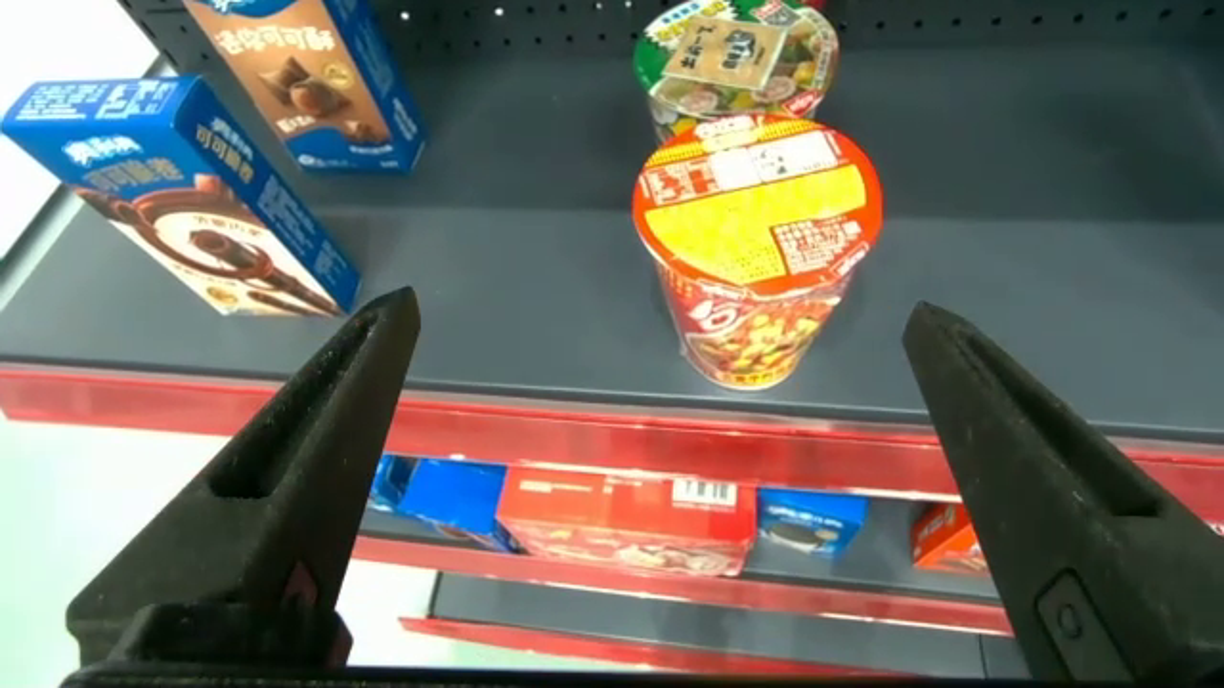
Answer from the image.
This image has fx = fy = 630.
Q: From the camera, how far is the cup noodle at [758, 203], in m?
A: 0.238 metres
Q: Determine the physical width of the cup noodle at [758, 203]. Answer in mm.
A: 87 millimetres
